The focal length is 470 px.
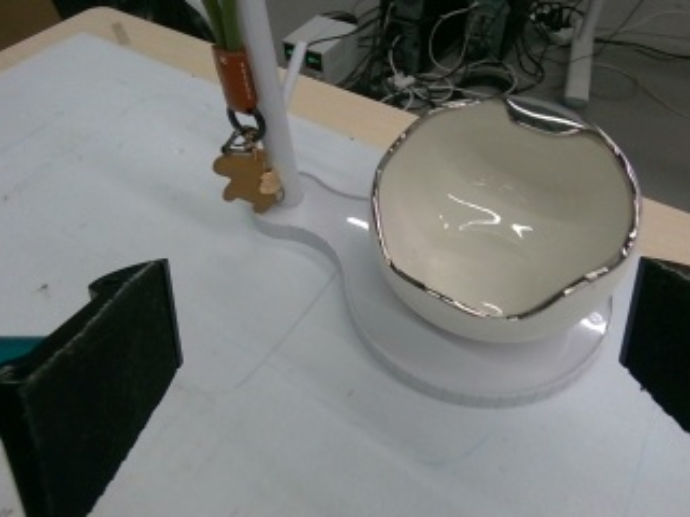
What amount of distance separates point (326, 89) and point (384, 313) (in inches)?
11.63

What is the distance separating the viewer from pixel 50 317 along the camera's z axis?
30.8 centimetres

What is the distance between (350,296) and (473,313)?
0.095 m

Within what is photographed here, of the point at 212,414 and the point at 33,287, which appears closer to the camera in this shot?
the point at 212,414

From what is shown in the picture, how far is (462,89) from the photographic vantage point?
4.937ft

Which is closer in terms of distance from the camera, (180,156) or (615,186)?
(615,186)

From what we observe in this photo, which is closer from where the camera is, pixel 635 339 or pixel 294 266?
pixel 635 339

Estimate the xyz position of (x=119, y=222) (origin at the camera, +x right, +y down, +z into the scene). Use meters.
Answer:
(-0.173, -0.027, 0.359)

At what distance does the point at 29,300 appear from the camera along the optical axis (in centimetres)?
31.7

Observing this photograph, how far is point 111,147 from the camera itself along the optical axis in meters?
0.416

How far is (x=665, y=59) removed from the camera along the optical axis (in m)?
1.606

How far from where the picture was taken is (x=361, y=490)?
237 mm

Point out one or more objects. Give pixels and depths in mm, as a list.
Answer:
- little brown bear charm (249, 179): 310 mm
- thin white post (264, 98): 273 mm
- white stand (494, 373): 257 mm

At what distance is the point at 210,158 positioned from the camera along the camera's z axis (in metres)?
0.400

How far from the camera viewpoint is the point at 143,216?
36.2 centimetres

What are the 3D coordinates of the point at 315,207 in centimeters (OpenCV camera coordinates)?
(-2.1, -3.7, 34.0)

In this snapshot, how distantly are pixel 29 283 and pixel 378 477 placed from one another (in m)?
0.271
